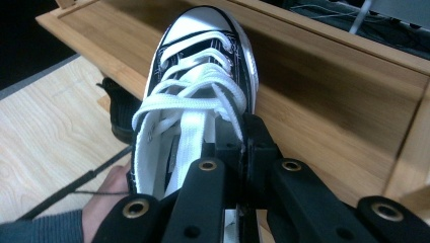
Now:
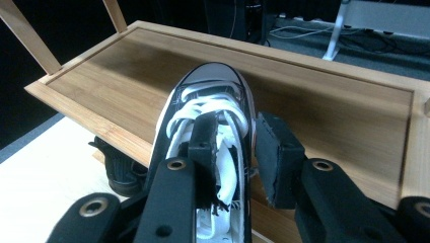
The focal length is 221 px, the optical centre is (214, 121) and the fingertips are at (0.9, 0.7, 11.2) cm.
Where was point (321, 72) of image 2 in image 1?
[341, 44]
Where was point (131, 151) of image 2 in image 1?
[139, 92]
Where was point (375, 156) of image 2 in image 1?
[379, 130]
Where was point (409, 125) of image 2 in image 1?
[419, 106]
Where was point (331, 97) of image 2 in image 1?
[345, 69]
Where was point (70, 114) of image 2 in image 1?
[81, 51]
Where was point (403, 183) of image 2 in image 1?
[400, 157]
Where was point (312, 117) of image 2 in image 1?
[323, 86]
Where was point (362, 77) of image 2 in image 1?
[383, 55]
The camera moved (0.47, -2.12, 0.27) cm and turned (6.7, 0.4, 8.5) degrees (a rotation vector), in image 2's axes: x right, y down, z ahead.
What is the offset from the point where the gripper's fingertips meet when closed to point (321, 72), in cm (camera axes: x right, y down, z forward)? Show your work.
Same point in image 1: (341, 44)
Lens distortion: small
Without the rotation = (341, 44) rotated by (-6.7, -0.4, -8.5) degrees = (324, 55)
Disparity in y = 55 − 72 = -17 px
Pixels from centre = 55 − 121 = -66 px
Depth = (focal length × move down − pixels from centre × move ahead) ÷ disparity = (221 × (-2.12) − (-66) × 0.27) ÷ (-17) = (-468.52 − (-17.82)) ÷ (-17) = -450.7 ÷ (-17) = 26.5 cm
Right of the camera ≈ 13.0 cm
Down from the camera ≈ -5.9 cm
From the fingertips = (right, down, depth) − fingertips = (13.0, -5.9, 26.5) − (0.9, 0.7, 11.2) = (12.1, -6.6, 15.3) cm
Is that point where the fingertips would close? no
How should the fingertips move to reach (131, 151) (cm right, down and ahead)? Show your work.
Same point in image 1: (139, 92)
Lens distortion: small
Without the rotation = (139, 92) rotated by (-6.7, -0.4, -8.5) degrees = (136, 129)
Disparity in y = 129 − 151 = -22 px
Pixels from centre = 129 − 121 = 8 px
Depth = (focal length × move down − pixels from centre × move ahead) ÷ disparity = (221 × (-2.12) − 8 × 0.27) ÷ (-22) = (-468.52 − 2.16) ÷ (-22) = -470.68 ÷ (-22) = 21.4 cm
Right of the camera = (x − centre x) × depth ÷ focal length = (131 − 214) × 21.4 ÷ 221 = -8.0 cm
Down from the camera = (y − centre y) × depth ÷ focal length = (151 − 121) × 21.4 ÷ 221 = 2.9 cm
From the fingertips = (right, down, depth) − fingertips = (-8.0, 2.9, 21.4) − (0.9, 0.7, 11.2) = (-8.9, 2.2, 10.2) cm
Is that point where the fingertips would close? no
